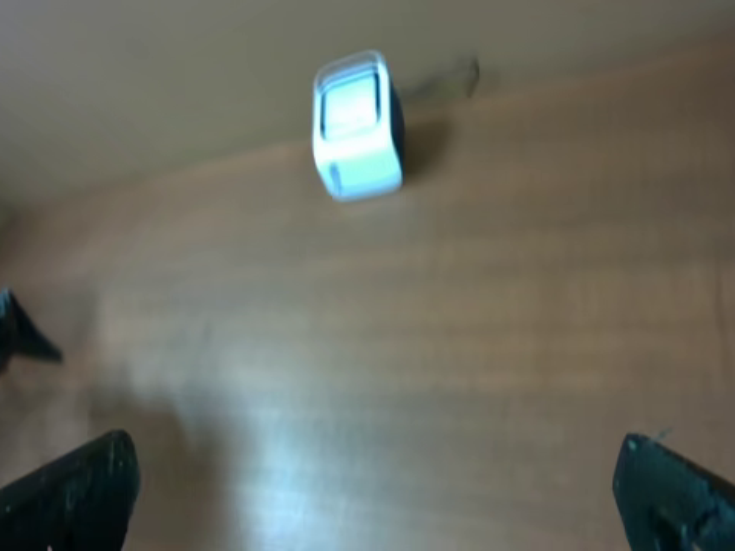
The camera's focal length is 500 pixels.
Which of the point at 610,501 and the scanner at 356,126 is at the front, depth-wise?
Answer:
The point at 610,501.
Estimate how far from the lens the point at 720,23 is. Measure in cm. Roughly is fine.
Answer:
49 cm.
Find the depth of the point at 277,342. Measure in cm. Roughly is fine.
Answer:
46 cm.
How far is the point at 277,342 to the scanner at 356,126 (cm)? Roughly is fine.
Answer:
23 cm.
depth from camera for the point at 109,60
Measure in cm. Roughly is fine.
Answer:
68 cm.
